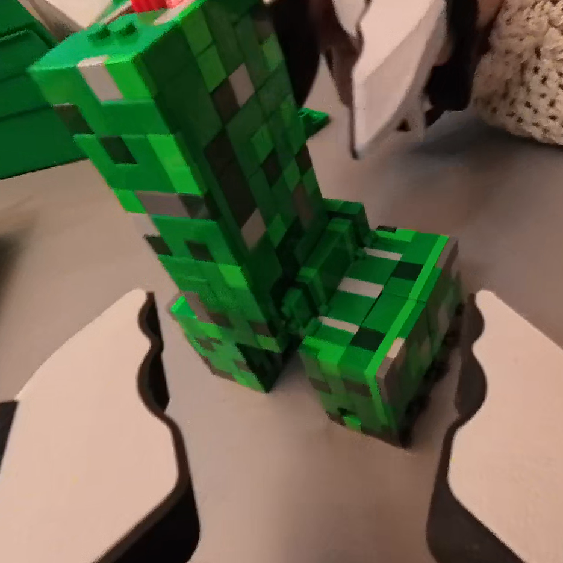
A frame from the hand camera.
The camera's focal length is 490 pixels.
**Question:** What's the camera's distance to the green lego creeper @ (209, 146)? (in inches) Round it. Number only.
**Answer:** 5

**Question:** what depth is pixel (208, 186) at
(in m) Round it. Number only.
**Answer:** 0.13

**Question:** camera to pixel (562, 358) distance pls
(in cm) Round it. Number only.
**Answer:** 9

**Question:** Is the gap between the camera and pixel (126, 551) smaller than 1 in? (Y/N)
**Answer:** N

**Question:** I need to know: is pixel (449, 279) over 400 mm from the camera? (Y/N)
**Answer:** N

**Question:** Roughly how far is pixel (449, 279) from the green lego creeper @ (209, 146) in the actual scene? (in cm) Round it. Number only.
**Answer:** 10

